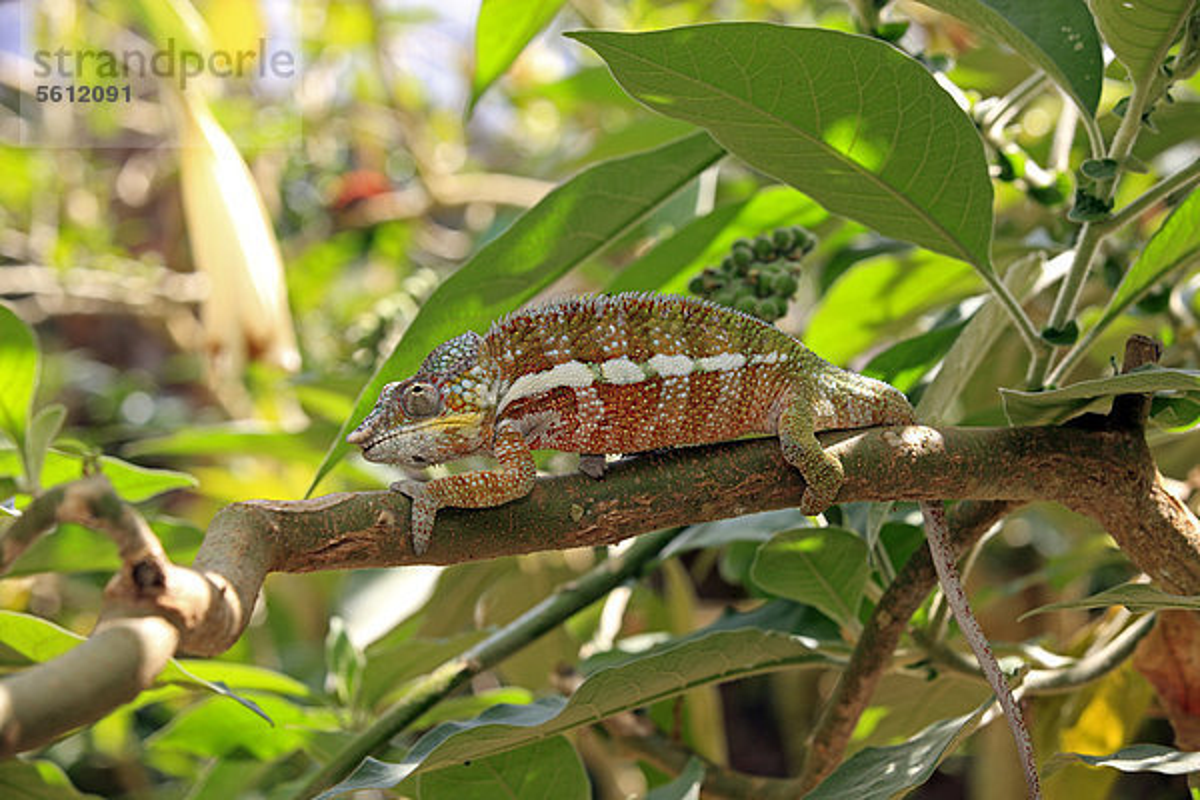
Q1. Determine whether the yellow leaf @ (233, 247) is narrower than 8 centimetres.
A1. yes

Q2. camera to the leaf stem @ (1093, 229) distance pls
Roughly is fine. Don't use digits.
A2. forty-eight centimetres

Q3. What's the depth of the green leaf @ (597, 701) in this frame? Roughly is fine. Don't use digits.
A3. forty-eight centimetres

